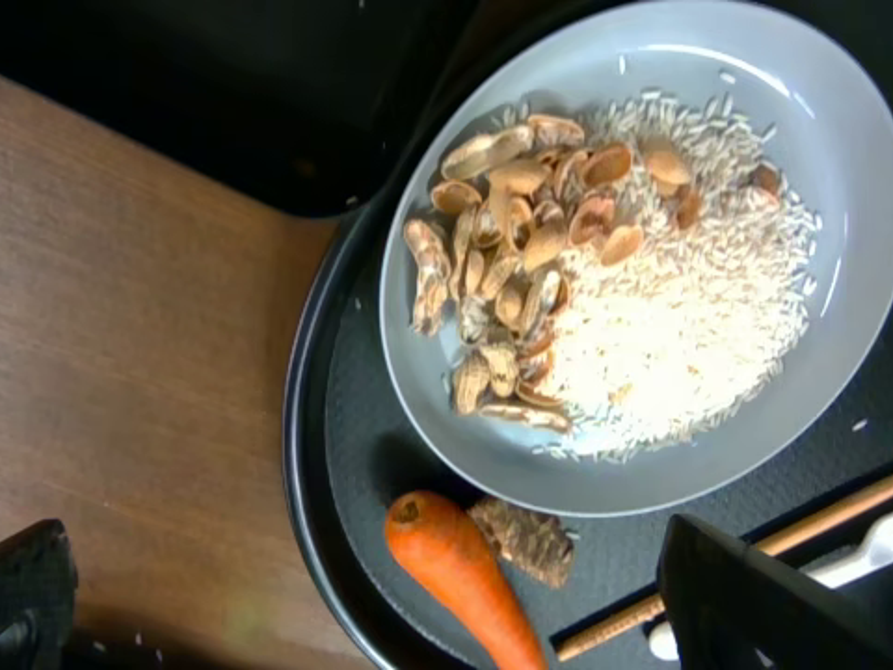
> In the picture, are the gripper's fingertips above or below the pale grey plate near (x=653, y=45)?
In the picture, the gripper's fingertips are below the pale grey plate near (x=653, y=45).
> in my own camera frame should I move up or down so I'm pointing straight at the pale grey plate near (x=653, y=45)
Move up in the image.
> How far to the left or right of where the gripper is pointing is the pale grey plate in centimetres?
9.2 cm to the right, approximately.
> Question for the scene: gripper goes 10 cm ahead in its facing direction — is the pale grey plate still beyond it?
yes
